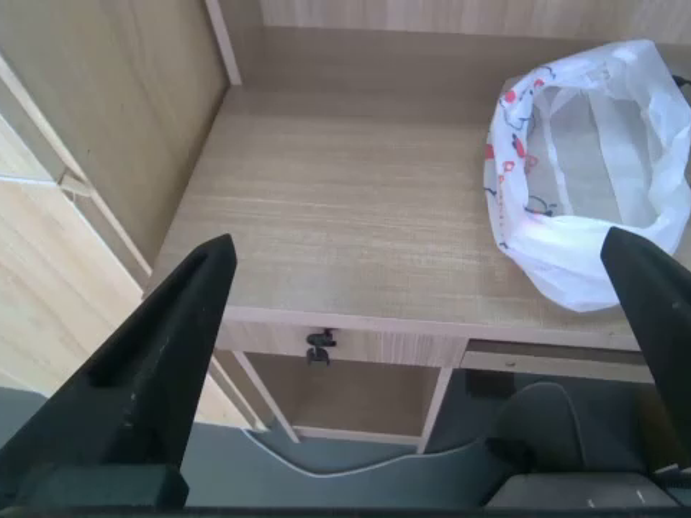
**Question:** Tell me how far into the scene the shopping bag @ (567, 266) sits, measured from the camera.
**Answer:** The shopping bag @ (567, 266) sits about 381 millimetres away.

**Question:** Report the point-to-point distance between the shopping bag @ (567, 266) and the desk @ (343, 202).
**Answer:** I get 232 millimetres.

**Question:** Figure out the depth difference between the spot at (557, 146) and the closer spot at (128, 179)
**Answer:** About 80 millimetres further away.

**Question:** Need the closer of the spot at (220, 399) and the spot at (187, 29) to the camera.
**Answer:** The spot at (187, 29), it seems.

